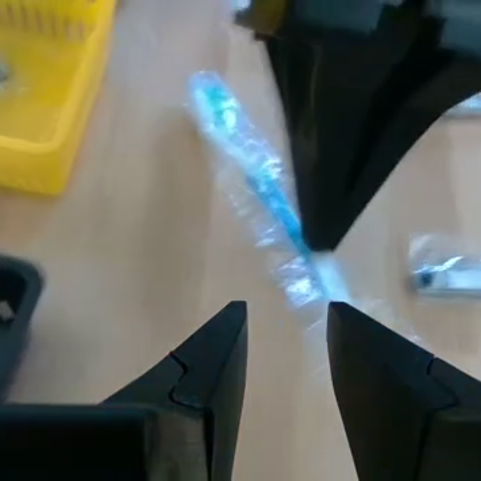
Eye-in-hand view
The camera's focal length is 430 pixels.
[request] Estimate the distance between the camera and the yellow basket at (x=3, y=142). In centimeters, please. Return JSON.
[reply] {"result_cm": 14.9}
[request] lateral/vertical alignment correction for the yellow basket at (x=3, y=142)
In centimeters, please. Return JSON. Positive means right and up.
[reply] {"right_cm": -9.5, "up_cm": 3.8}
